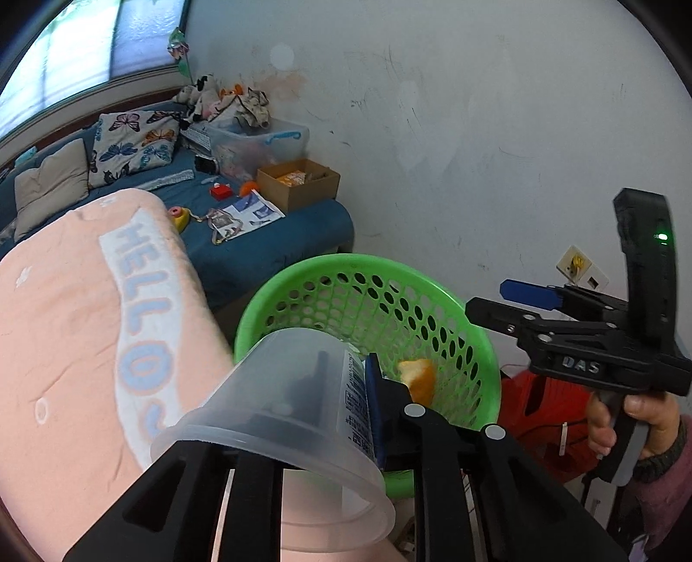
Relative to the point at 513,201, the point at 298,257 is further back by 24.6 cm.
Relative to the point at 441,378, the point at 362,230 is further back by 72.6 cm.
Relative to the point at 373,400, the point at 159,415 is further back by 6.1 cm.
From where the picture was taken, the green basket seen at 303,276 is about 30.1 cm away.
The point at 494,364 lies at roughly 25.3 cm from the camera.
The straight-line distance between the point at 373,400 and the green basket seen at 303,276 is 22.4 cm.
